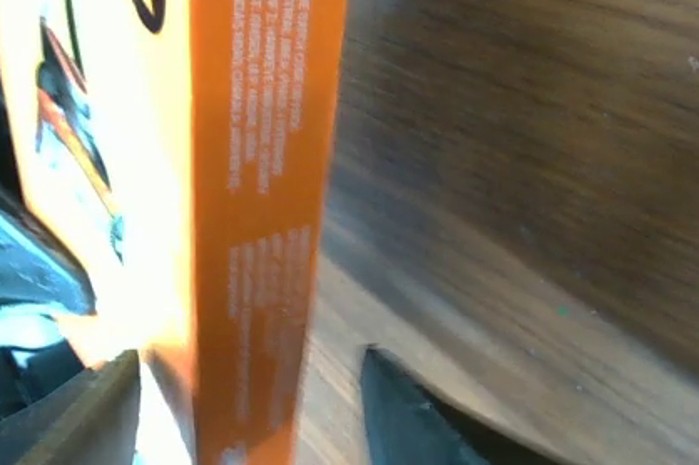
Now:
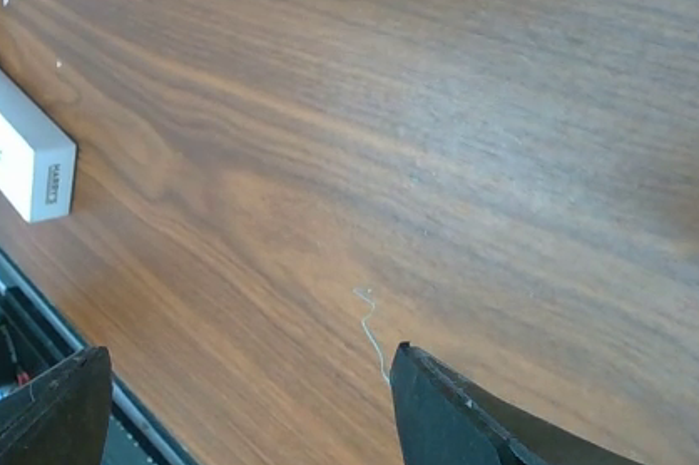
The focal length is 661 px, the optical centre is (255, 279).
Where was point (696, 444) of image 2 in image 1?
out of view
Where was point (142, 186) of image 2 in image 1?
hidden
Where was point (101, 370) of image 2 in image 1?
on the gripper
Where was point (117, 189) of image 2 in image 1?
hidden
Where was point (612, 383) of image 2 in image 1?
out of view
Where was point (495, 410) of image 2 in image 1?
on the gripper
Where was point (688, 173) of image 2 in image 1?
out of view
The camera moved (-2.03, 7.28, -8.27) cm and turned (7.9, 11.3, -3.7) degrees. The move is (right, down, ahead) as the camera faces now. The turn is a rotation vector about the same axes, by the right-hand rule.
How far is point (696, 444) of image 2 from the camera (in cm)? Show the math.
Same point in image 1: out of view, so can't triangulate
Estimated depth ≈ 19.7 cm
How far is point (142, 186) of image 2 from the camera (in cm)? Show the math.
Same point in image 1: hidden, so can't triangulate
Estimated depth ≈ 39.5 cm
